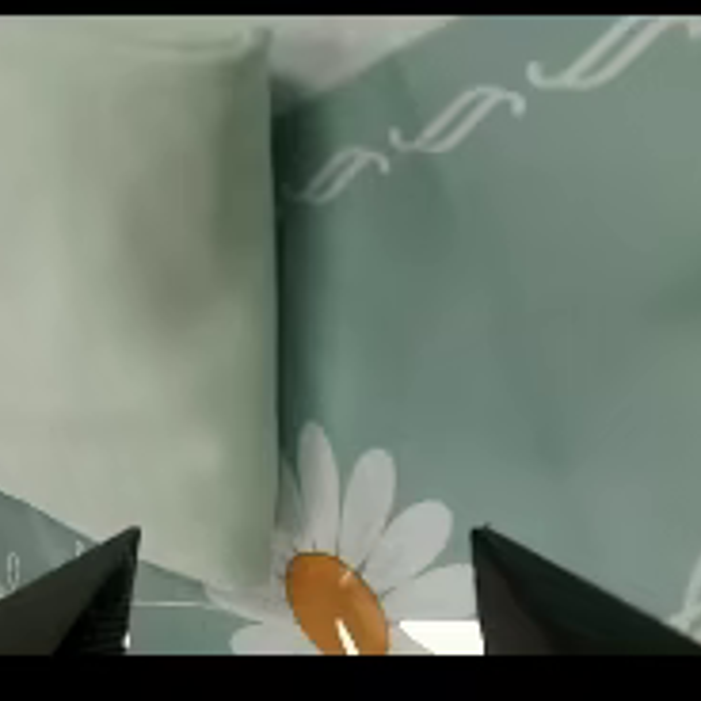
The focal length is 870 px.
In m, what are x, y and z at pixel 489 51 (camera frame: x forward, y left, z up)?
(0.184, -0.028, 0.061)

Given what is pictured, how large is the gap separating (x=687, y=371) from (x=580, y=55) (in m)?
0.065

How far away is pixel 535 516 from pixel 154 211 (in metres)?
0.123

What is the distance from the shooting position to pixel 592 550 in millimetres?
204

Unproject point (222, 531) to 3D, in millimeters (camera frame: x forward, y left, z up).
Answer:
(253, 37, -53)

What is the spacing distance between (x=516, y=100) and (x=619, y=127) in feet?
0.073

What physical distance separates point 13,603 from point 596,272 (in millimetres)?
130

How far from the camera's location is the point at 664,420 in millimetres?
185

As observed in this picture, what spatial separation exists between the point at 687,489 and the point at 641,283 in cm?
4.4

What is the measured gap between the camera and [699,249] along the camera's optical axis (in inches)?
6.71

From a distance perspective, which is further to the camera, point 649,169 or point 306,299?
point 306,299

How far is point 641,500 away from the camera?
19.3 centimetres

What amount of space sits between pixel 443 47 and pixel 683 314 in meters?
0.075

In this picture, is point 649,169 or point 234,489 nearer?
point 649,169

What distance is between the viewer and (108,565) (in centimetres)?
16.6

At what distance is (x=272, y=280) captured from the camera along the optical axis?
0.234 metres

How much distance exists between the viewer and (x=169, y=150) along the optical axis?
22.0 cm

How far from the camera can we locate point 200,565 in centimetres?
26.1

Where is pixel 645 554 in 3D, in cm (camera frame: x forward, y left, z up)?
(19.6, -6.5, -4.5)

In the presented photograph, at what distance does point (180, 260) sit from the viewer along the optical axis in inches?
9.02
